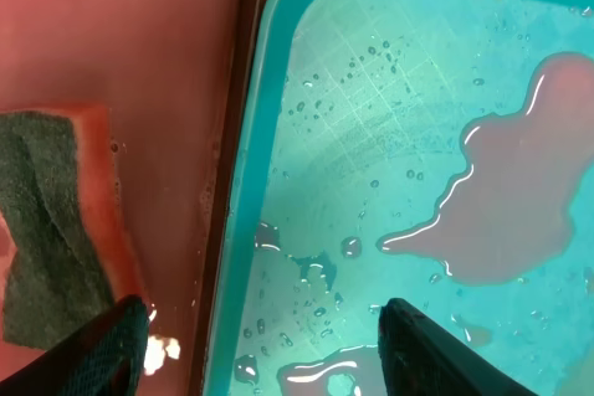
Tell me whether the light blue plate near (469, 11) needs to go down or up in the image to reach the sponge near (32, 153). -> Down
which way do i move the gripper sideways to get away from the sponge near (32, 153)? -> Right
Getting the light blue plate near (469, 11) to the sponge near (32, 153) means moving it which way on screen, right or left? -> Left
